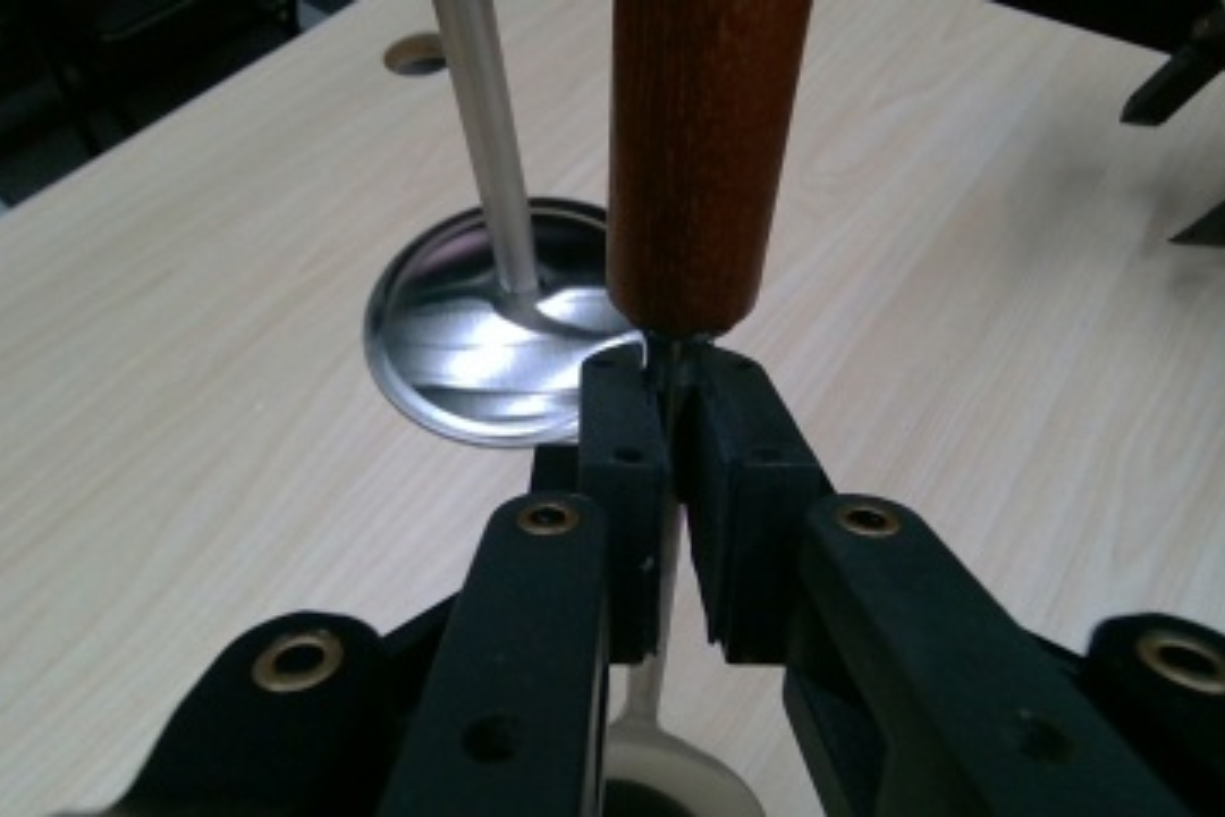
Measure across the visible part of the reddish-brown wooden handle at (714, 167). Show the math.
Real size ~ 1.8 cm
Endpoints: (614, 165), (777, 169)
Size in pixels = sqrt((777 - 614)**2 + (169 - 165)**2) = 163 px
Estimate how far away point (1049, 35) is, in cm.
45.1
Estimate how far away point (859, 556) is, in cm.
6.9
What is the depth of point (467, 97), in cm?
25.0
